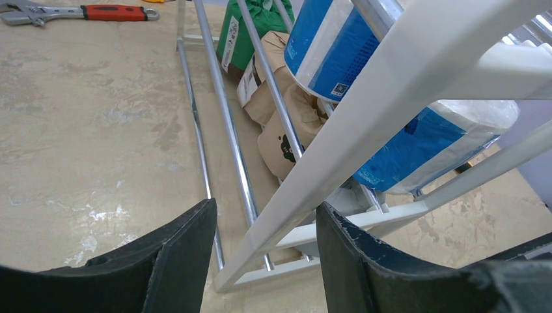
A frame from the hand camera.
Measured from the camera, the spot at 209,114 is 49.0 cm away.
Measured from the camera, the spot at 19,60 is 42.7 cm away.
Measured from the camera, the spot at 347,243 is 8.6 cm away.
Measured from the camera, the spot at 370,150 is 9.6 cm away.
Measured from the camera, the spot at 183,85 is 50.9 cm away.
